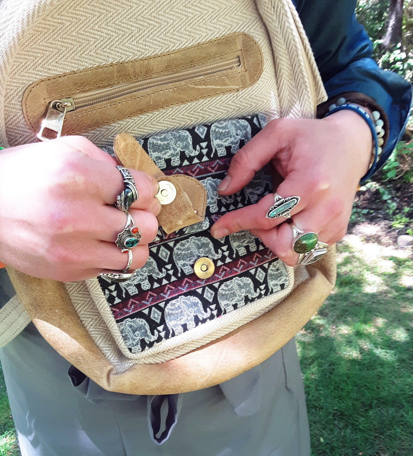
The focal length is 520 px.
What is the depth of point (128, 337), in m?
0.395
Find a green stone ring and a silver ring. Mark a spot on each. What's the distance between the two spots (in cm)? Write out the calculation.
Green stone ring: at (128, 236), depth ≈ 32.5 cm
Silver ring: at (127, 191), depth ≈ 32.2 cm
Gap across the image ≈ 2.7 cm
Depth gap = 32.5 − 32.2 = 0.3 cm
Total distance = √(gap across the image² + depth gap²) = √(2.7² + 0.3²) = 2.7 cm
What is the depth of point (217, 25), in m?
0.387
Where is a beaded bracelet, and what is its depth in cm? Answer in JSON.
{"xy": [372, 126], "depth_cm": 44.3}
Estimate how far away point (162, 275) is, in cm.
39.9
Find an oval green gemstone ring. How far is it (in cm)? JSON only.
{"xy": [303, 241], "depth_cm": 39.7}
